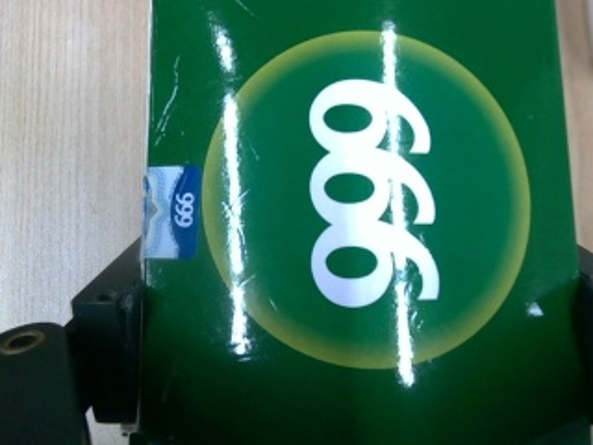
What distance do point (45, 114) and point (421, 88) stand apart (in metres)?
0.137

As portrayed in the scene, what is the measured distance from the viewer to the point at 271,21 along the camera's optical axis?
0.078 metres

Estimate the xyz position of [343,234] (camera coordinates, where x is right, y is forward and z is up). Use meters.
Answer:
(0.009, 0.073, -0.002)

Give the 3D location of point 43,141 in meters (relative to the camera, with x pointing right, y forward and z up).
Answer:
(-0.091, 0.148, 0.029)

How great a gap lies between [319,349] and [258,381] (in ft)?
0.040

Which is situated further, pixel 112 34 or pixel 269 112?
pixel 112 34

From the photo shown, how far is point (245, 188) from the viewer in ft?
0.244

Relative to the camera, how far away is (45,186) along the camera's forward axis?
0.146 metres

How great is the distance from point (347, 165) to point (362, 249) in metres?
0.016

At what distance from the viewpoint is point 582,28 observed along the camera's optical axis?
0.524 ft

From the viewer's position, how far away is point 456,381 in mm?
70

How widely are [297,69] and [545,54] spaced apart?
4.8cm

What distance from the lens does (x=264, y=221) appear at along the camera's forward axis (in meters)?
0.074

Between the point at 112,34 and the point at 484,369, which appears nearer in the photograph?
the point at 484,369

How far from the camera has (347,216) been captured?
73 mm

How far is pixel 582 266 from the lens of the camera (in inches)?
2.94

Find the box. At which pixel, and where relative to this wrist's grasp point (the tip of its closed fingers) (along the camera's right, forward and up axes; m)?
(367, 214), offset (-0.001, -0.039, 0.010)

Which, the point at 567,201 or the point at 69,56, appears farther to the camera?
the point at 69,56
